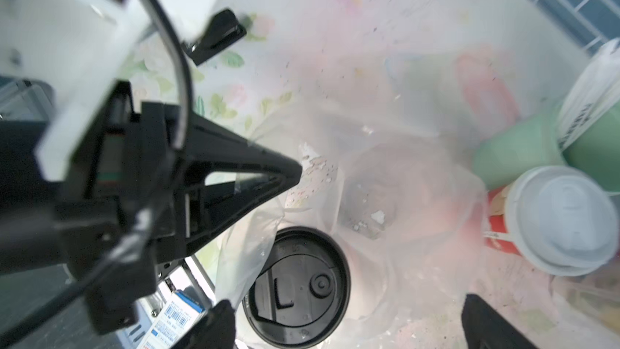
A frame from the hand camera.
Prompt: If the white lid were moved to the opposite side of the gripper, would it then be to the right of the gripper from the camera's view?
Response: no

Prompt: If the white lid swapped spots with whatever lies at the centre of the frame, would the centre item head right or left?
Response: right

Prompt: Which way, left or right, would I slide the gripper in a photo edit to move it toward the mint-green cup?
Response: right

